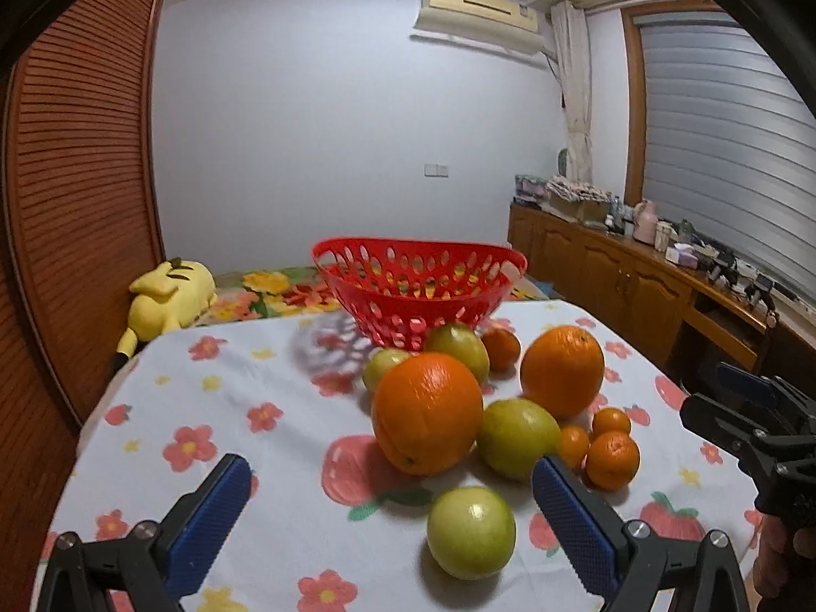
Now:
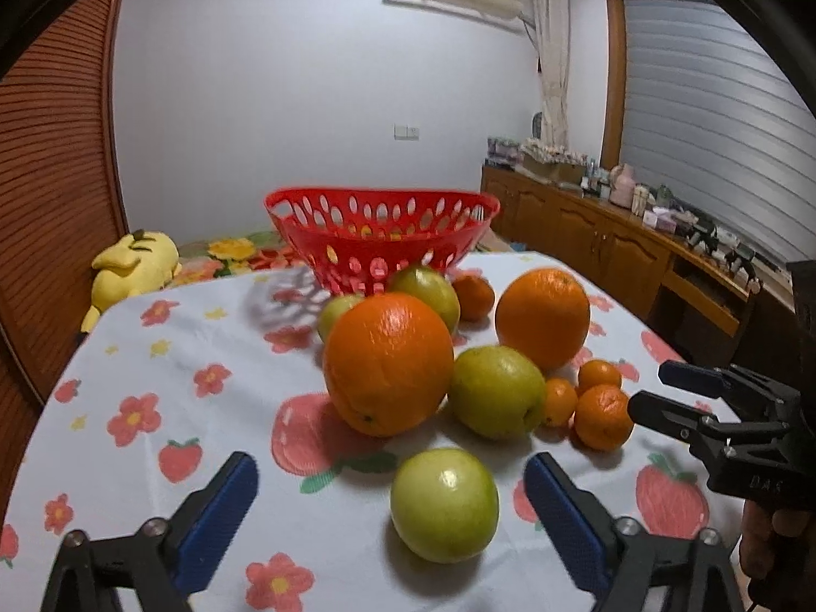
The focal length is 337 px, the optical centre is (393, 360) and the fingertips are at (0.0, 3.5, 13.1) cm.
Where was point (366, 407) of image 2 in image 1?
[409, 451]
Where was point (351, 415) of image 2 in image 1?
[396, 457]
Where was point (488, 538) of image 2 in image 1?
[505, 560]
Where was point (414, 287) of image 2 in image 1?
[450, 345]
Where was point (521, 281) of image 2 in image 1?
[544, 338]
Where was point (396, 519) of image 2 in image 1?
[431, 543]
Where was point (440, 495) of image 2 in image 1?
[469, 523]
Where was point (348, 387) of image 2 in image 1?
[394, 434]
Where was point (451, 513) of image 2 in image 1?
[477, 538]
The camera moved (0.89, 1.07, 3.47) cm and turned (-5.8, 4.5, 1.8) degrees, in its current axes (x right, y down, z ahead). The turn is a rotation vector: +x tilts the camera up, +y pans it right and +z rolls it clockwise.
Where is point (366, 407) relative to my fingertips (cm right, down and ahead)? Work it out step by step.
In image 1: (409, 451)
Lens distortion: small
With the camera's turn undone = (409, 451) rotated by (5.8, -4.5, -1.8) degrees = (385, 415)
Shift in x = 385 - 366 = 19 px
Pixels from centre = 385 - 393 = -8 px
Depth = (focal length * move right - pixels from centre * move ahead) / shift = (337 * 0.89 - (-8) * 3.47) / 19 = (299.93 - (-27.76)) / 19 = 327.69 / 19 = 17.2 cm
Right of the camera = (x - centre x) * depth / focal length = (366 - 393) * 17.2 / 337 = -1.4 cm
Down from the camera = (y - centre y) * depth / focal length = (407 - 360) * 17.2 / 337 = 2.4 cm
From the fingertips = (right, down, depth) - fingertips = (-1.4, 2.4, 17.2) - (0.0, 3.5, 13.1) = (-1.4, -1.1, 4.1) cm
If I closed now, would that point be between the fingertips? no
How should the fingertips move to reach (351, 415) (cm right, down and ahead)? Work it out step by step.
In image 1: (396, 457)
Lens distortion: small
With the camera's turn undone = (396, 457) rotated by (5.8, -4.5, -1.8) degrees = (372, 421)
Shift in x = 372 - 351 = 21 px
Pixels from centre = 372 - 393 = -21 px
Depth = (focal length * move right - pixels from centre * move ahead) / shift = (337 * 0.89 - (-21) * 3.47) / 21 = (299.93 - (-72.87)) / 21 = 372.8 / 21 = 17.8 cm
Right of the camera = (x - centre x) * depth / focal length = (351 - 393) * 17.8 / 337 = -2.2 cm
Down from the camera = (y - centre y) * depth / focal length = (415 - 360) * 17.8 / 337 = 2.9 cm
From the fingertips = (right, down, depth) - fingertips = (-2.2, 2.9, 17.8) - (0.0, 3.5, 13.1) = (-2.2, -0.6, 4.7) cm
If I closed now, would that point be between the fingertips? no
